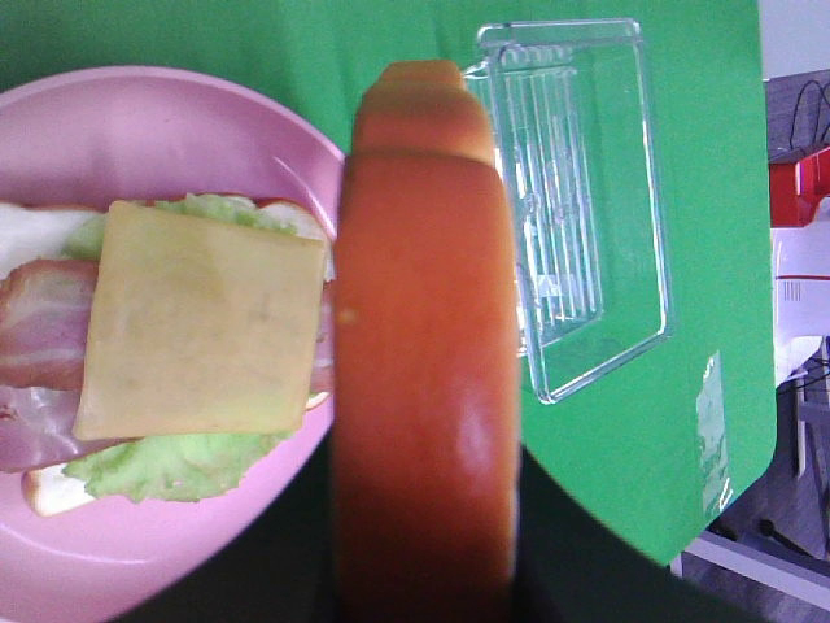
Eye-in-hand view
Prompt: Which image half, right or left, should the arm drop a lid in so it is on the other side from the cheese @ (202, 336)?
Response: right

Prompt: Would the horizontal pixel coordinate of the centre be larger than that of the cheese?
Response: yes

